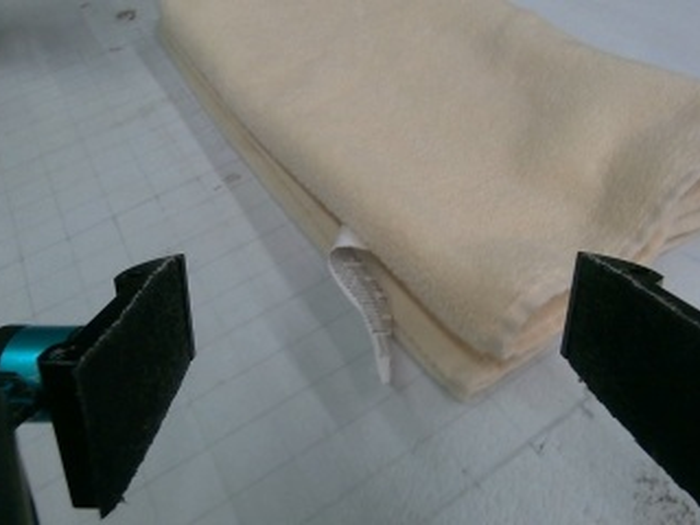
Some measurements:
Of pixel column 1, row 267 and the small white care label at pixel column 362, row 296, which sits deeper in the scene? Pixel column 1, row 267
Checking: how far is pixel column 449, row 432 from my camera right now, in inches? Around 6.5 in
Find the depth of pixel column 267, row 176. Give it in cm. Around 24.3 cm
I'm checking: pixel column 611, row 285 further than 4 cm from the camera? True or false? True
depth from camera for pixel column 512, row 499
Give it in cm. Around 15.2 cm
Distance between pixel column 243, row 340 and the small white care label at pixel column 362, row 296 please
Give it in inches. Around 2.1 in
